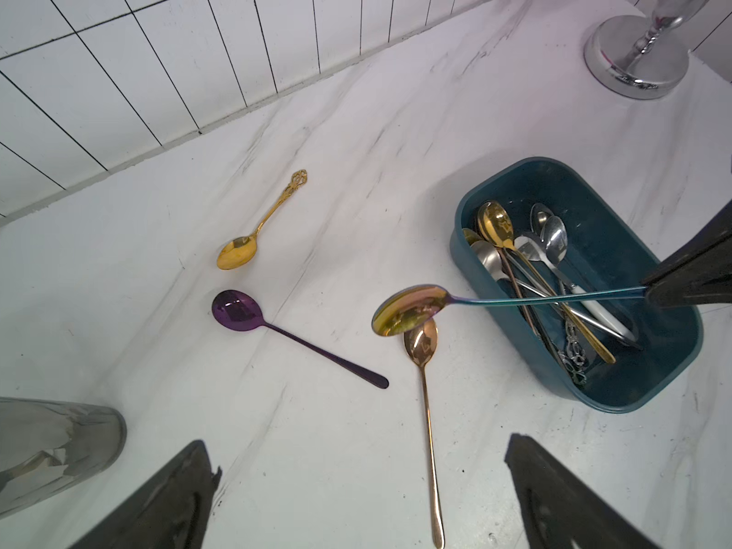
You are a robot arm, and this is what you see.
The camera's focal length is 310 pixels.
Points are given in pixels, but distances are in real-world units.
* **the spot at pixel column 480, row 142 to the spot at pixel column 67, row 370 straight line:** 55.5 cm
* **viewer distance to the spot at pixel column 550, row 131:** 45.1 cm
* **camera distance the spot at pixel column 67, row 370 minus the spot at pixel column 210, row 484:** 22.1 cm
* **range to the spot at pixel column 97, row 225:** 35.9 cm
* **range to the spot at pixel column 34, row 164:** 31.1 cm
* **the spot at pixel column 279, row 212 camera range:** 38.1 cm
